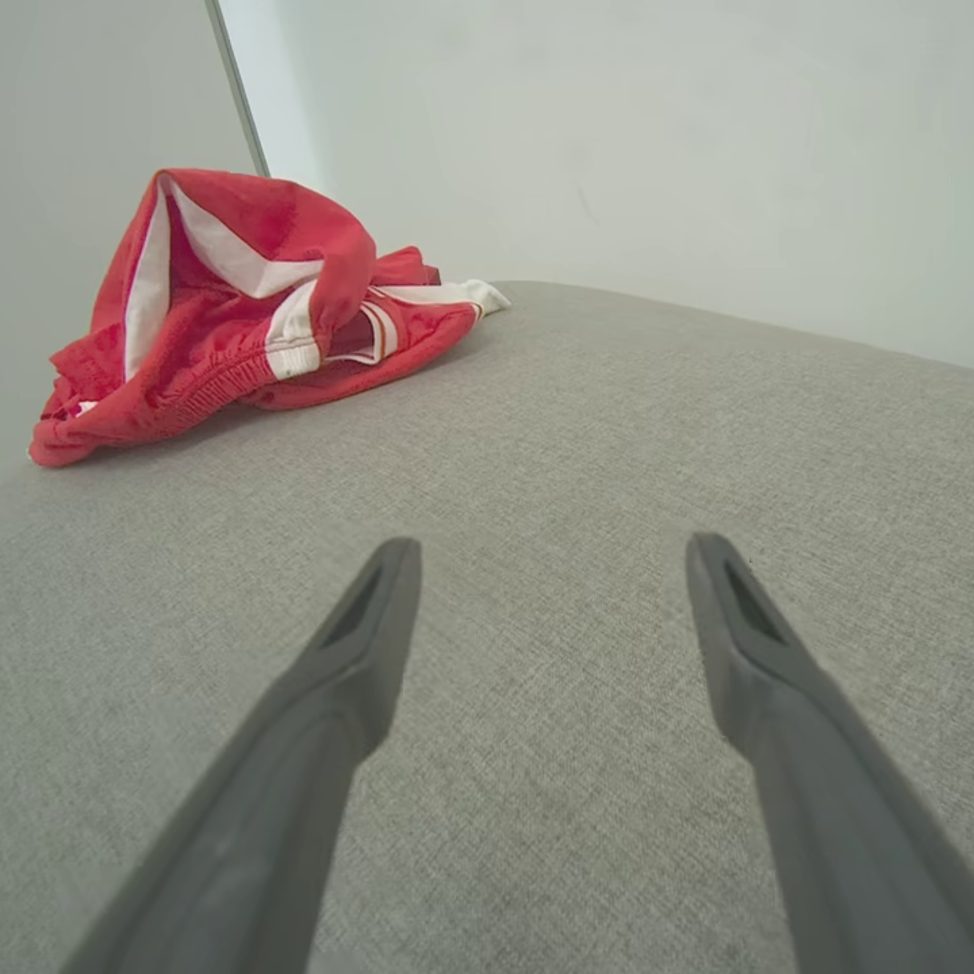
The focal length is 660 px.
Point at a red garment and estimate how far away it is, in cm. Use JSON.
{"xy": [260, 313], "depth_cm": 37.7}
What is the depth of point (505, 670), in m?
0.204
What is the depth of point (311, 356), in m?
0.352
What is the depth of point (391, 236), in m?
0.953
